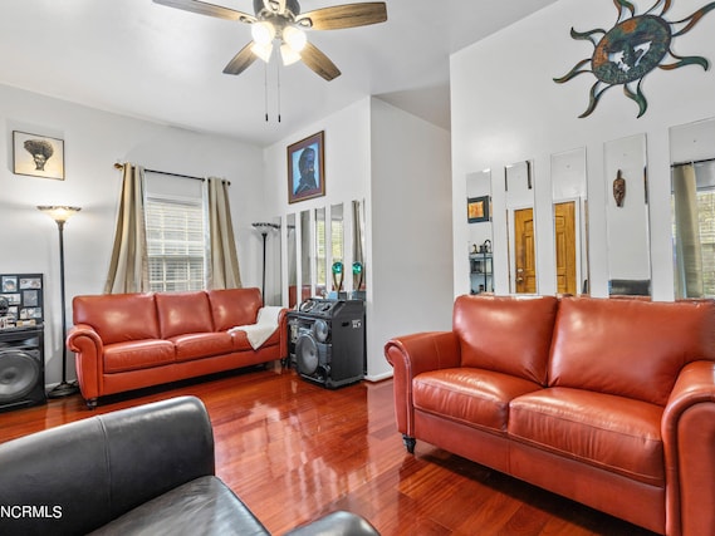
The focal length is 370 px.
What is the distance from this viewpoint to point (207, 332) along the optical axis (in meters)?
4.07

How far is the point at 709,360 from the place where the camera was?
170 cm

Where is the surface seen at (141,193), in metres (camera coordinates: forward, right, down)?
(4.09, -2.44, -0.84)

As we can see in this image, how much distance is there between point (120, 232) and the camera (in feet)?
12.9

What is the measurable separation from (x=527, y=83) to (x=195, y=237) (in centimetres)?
395

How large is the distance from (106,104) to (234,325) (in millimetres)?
2713

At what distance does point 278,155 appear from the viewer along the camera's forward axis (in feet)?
16.7

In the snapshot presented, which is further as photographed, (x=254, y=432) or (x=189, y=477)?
(x=254, y=432)

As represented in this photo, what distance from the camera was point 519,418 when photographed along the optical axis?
1.74 meters

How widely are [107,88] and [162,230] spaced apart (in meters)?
1.56

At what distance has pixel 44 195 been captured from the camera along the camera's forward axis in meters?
3.55

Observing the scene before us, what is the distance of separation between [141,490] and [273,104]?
3652 mm

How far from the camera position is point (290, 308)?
473cm

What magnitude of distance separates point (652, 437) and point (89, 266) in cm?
468

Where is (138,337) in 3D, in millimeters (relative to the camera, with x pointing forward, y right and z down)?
(3683, -2226, 702)

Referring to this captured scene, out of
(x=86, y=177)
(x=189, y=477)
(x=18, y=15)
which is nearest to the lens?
(x=189, y=477)

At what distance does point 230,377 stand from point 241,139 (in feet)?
10.2

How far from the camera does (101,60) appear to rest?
296 centimetres

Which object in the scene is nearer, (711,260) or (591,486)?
(591,486)

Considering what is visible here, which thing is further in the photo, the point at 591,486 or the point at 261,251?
the point at 261,251

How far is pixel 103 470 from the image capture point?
1.13m

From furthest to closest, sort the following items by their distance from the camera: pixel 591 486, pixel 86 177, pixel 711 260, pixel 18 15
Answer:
pixel 86 177
pixel 18 15
pixel 711 260
pixel 591 486

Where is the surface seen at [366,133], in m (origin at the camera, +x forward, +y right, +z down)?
(3.83, 0.09, -1.41)
